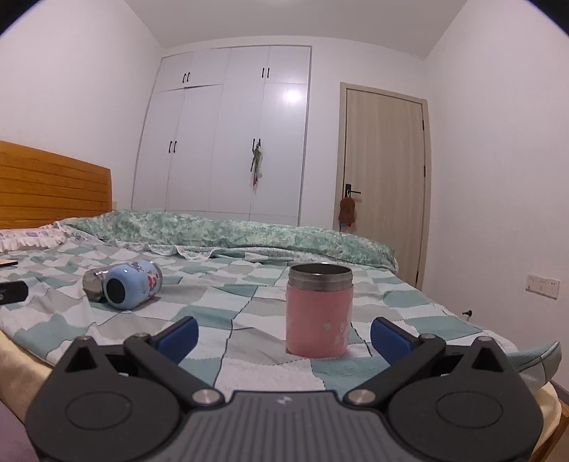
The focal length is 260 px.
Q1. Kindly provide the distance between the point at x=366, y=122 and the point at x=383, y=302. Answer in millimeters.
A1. 2098 millimeters

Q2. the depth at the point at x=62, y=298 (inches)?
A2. 13.7 inches

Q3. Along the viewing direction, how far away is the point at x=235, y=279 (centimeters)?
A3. 71.1 centimeters

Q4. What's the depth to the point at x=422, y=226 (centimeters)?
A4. 217.6 centimeters

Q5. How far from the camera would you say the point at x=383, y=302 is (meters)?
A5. 0.564 meters

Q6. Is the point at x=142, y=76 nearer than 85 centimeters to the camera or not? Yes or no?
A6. no

